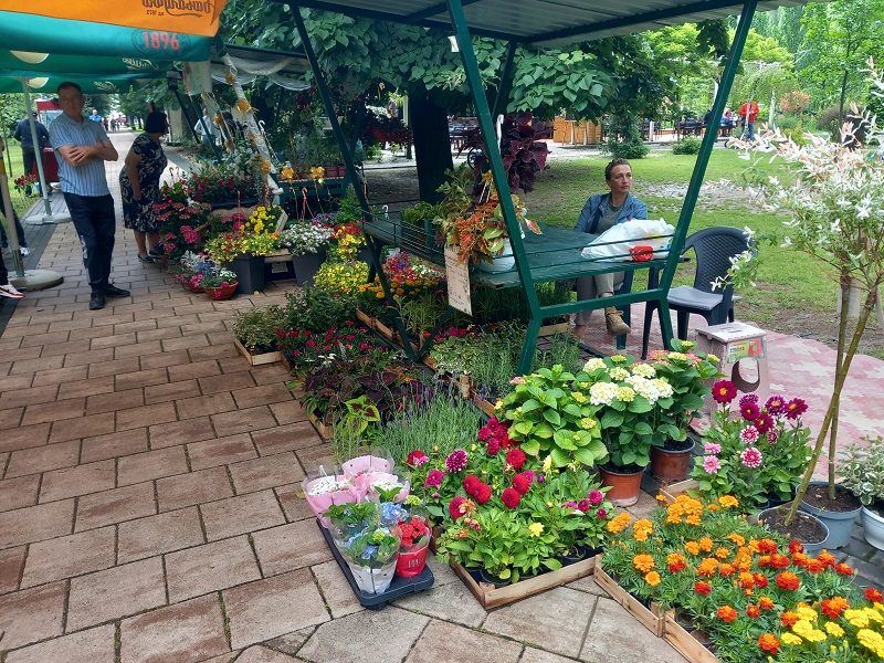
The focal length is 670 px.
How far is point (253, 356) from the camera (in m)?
5.05
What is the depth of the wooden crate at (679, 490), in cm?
311.3
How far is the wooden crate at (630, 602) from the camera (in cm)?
244.2
